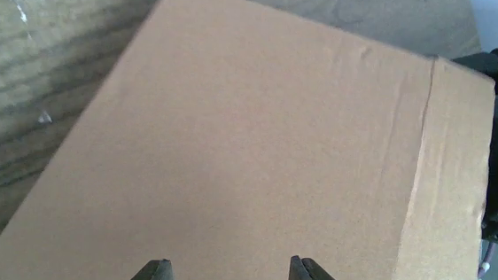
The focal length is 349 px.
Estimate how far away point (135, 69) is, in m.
0.156
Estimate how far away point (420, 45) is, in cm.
41.3
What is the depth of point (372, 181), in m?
0.141
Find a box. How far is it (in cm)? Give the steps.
Position in the image: (278, 158)
Edges: (44, 170), (487, 170)
Size in the image = 487 - 44 = 443 px
Physical size ≈ 18.7 cm
Distance = focal length × physical size / size in the image = 349 × 18.7 / 443 = 14.7 cm
